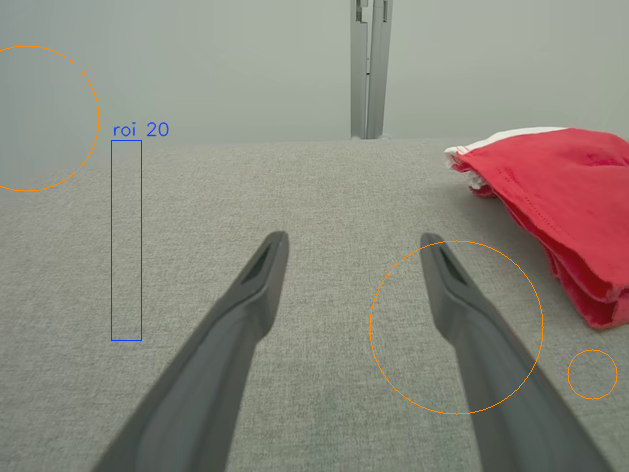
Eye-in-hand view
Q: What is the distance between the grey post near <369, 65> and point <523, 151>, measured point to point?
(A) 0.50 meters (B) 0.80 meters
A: A
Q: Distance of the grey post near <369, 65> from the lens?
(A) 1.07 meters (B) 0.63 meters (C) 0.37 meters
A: B
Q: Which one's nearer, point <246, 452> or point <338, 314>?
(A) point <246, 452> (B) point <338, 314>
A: A
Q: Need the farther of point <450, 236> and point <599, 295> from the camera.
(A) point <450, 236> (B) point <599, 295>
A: A
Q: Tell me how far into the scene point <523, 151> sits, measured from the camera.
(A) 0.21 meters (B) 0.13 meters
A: A
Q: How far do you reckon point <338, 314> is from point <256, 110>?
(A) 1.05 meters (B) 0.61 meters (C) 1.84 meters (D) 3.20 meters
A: B
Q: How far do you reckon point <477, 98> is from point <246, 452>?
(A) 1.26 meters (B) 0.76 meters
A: B
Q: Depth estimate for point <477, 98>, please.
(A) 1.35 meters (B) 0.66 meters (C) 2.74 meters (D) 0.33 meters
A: B
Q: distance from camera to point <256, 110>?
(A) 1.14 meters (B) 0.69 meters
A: B
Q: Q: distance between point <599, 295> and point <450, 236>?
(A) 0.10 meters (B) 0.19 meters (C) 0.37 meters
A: A
